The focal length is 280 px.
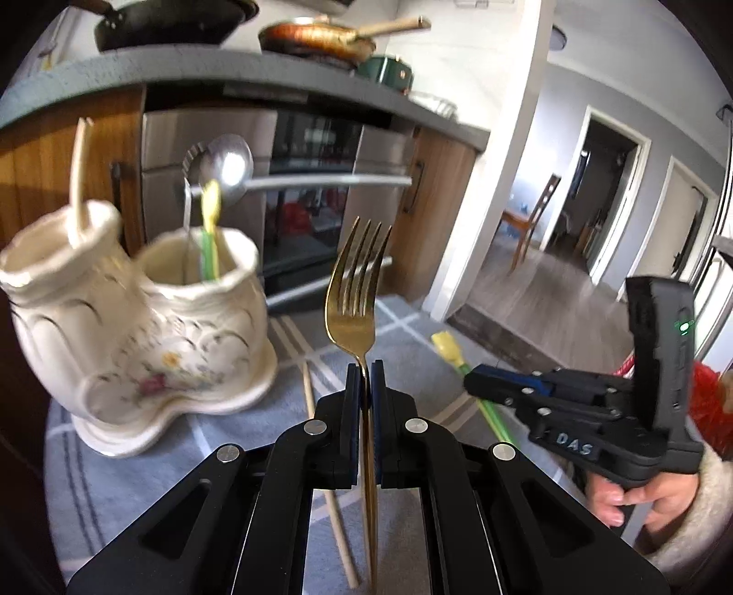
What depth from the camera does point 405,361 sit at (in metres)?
0.281

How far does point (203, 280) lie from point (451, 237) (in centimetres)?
105.9

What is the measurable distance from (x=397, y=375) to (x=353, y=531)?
0.151m

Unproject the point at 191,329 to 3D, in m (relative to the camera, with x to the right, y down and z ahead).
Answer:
(-0.091, 0.014, 0.126)

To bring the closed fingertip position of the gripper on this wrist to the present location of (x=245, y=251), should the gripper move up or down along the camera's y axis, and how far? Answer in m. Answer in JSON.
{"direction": "up", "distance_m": 0.066}

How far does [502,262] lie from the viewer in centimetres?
218.4

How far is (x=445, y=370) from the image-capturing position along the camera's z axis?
0.280 meters

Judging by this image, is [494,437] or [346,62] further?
[346,62]

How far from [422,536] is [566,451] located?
0.114 metres

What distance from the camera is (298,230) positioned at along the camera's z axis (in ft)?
1.656

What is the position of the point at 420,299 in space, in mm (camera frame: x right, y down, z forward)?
(237, -15, 1217)

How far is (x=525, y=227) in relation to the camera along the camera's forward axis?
1898mm

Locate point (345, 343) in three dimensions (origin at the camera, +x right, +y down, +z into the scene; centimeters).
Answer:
(-1.0, 2.0, 14.0)

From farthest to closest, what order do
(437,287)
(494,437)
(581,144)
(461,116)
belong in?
(581,144)
(437,287)
(461,116)
(494,437)

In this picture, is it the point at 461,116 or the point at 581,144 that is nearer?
the point at 461,116

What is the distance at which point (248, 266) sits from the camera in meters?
0.146

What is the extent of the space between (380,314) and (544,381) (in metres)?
0.207

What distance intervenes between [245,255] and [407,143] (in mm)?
585

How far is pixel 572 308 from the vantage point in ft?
5.951

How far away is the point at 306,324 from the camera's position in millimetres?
292

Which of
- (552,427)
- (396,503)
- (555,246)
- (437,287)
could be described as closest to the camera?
(552,427)

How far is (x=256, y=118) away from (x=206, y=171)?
240 mm

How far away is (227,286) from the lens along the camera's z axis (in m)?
0.131

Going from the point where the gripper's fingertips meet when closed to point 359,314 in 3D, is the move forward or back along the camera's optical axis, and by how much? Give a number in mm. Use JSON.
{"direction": "forward", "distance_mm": 20}

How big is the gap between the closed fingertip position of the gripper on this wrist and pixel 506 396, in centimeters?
9.8

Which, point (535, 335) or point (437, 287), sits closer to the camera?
point (437, 287)

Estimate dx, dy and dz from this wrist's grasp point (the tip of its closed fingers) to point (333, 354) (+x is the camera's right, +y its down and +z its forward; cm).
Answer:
(-3.2, 1.5, 13.6)
